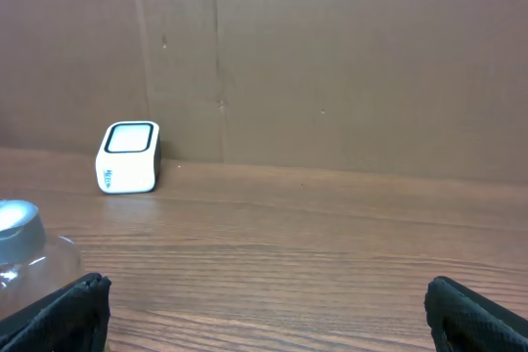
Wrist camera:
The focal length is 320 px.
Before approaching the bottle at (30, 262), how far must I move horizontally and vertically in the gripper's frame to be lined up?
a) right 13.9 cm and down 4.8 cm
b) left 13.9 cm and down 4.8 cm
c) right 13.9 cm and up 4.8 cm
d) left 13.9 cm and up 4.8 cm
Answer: b
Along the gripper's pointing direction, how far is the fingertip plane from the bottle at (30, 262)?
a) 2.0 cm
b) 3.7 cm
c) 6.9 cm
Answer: c
